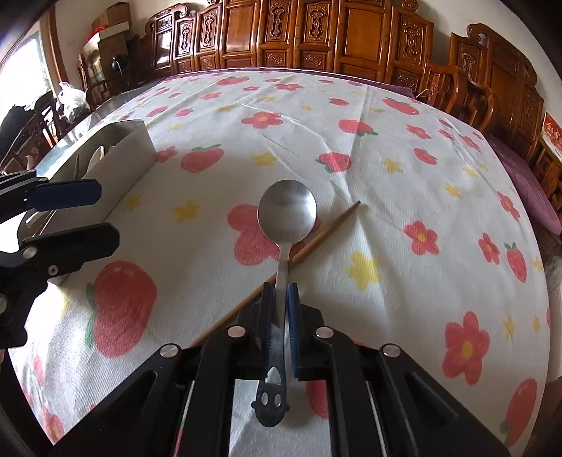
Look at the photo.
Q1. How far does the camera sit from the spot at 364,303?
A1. 4.9 in

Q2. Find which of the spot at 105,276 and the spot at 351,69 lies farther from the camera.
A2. the spot at 351,69

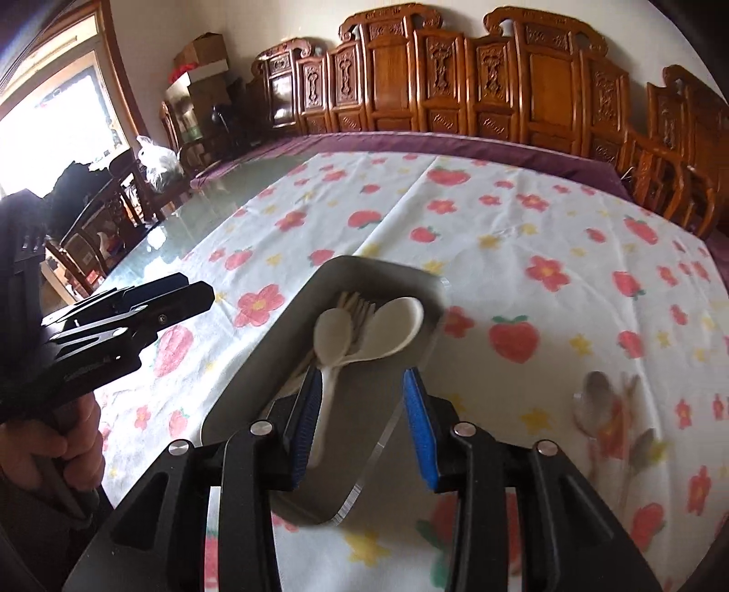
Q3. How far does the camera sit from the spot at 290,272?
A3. 13.7 in

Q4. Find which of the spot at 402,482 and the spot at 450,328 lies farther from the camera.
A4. the spot at 450,328

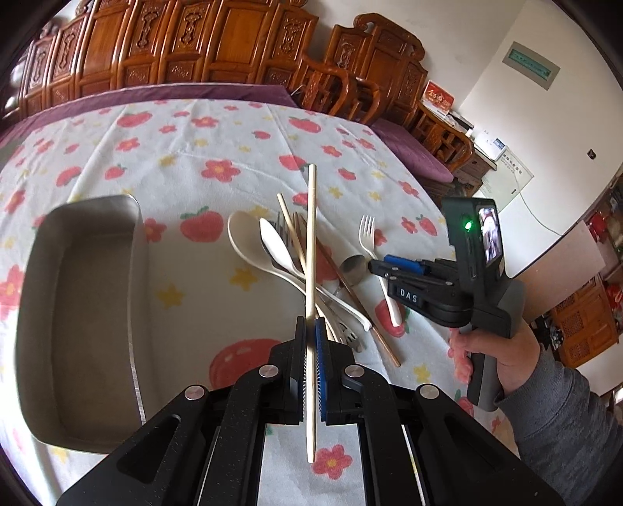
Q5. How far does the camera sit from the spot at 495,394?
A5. 6.4 in

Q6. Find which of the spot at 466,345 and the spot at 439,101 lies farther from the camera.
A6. the spot at 439,101

